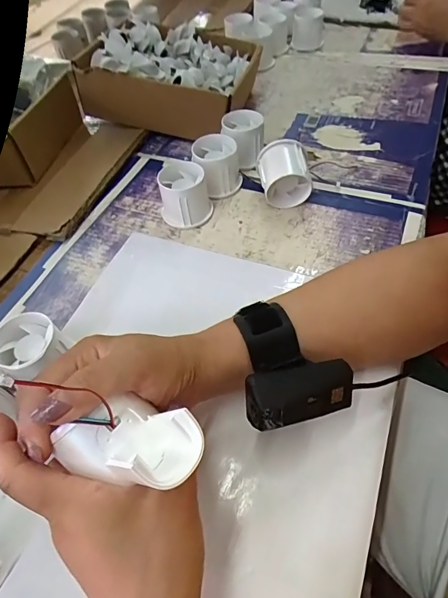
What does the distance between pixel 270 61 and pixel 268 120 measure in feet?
0.616

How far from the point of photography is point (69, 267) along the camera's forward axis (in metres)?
0.411

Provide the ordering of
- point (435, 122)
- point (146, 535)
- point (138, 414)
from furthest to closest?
point (435, 122) → point (138, 414) → point (146, 535)

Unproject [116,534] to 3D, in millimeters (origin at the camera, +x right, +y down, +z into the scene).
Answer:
(-51, 112, 185)

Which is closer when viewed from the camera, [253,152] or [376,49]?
[253,152]

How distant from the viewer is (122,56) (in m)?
0.516

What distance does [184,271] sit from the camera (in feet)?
1.293

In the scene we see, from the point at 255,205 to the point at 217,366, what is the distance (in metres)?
0.244

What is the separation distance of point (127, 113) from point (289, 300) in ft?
1.251

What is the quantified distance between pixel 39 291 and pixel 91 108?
0.918 feet

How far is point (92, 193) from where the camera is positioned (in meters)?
0.457

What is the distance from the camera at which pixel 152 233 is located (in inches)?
17.04

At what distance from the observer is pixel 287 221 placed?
0.428 meters

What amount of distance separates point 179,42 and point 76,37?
280 millimetres

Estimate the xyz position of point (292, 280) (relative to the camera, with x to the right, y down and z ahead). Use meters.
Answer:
(0.066, -0.018, 0.376)

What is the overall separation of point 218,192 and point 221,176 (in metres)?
0.019

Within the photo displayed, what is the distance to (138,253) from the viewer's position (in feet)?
1.356

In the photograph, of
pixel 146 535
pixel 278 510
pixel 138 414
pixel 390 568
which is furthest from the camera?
pixel 390 568

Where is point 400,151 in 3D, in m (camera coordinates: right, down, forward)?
(0.221, -0.184, 0.487)

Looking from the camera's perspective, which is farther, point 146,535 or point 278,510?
point 278,510

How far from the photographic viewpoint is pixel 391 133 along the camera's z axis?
511mm

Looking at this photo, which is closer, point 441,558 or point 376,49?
point 441,558

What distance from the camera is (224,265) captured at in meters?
0.395
